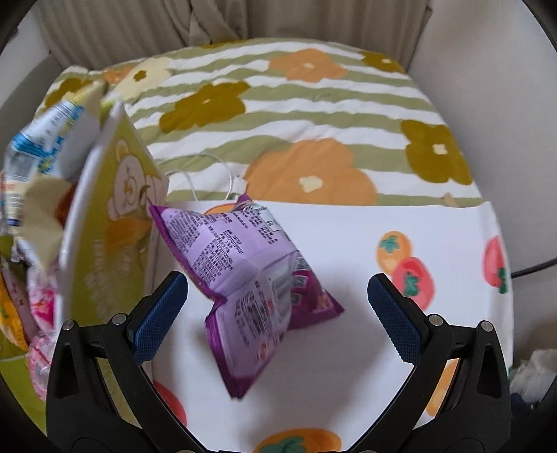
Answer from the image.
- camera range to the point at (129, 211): 14.9 cm
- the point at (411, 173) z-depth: 46.6 cm
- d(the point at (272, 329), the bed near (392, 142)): No bed visible
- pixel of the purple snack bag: (244, 279)
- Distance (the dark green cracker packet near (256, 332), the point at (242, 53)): Dark green cracker packet not visible
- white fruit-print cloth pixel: (348, 227)
